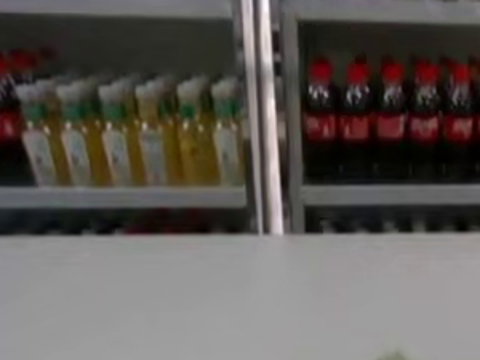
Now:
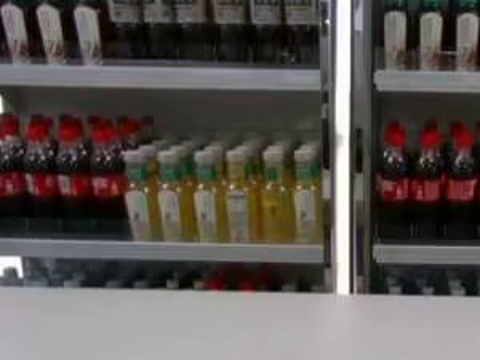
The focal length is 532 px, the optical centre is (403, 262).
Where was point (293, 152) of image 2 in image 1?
[211, 88]
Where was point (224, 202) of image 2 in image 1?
[137, 143]
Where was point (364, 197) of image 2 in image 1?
[287, 136]
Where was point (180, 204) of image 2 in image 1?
[87, 146]
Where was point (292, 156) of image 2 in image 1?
[209, 91]
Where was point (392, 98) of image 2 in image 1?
[317, 28]
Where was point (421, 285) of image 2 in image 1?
[355, 226]
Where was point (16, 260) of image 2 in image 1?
out of view
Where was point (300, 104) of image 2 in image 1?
[218, 35]
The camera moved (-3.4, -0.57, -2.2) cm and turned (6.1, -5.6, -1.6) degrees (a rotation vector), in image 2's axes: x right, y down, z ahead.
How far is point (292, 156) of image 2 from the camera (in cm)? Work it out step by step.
Match in image 1: (209, 91)
Lens distortion: small
Corrected for the turn = (209, 91) rotated by (-6.1, 5.6, 1.6) degrees = (274, 151)
Disparity in x = 274 − 292 = -18 px
Pixels from centre = 274 − 403 = -129 px
Depth = (focal length × move right − pixels from centre × move ahead) ÷ disparity = (532 × (-3.4) − (-129) × (-2.2)) ÷ (-18) = (-1808.8 − 283.8) ÷ (-18) = -2092.6 ÷ (-18) = 116.3 cm
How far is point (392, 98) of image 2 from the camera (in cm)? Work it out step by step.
Match in image 1: (317, 28)
Lens distortion: small
Corrected for the turn = (317, 28) rotated by (-6.1, 5.6, 1.6) degrees = (378, 93)
Disparity in x = 378 − 392 = -14 px
Pixels from centre = 378 − 403 = -25 px
Depth = (focal length × move right − pixels from centre × move ahead) ÷ disparity = (532 × (-3.4) − (-25) × (-2.2)) ÷ (-14) = (-1808.8 − 55) ÷ (-14) = -1863.8 ÷ (-14) = 133.1 cm
